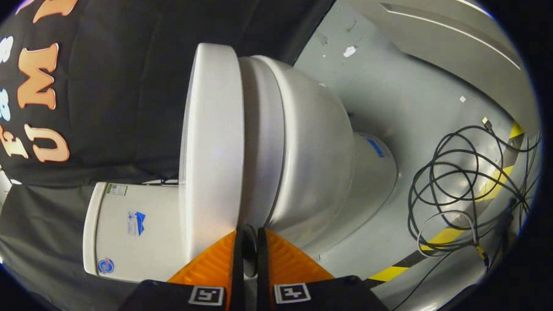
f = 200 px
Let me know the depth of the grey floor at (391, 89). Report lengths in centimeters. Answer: 37.8 cm
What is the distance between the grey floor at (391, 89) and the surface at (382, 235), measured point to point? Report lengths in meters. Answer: 0.356 m
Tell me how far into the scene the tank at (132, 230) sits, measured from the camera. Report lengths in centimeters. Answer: 37.2 cm
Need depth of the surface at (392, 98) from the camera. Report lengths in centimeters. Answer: 37.6 cm
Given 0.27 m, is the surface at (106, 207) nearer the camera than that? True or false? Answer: false
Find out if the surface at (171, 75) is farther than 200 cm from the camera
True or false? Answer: false
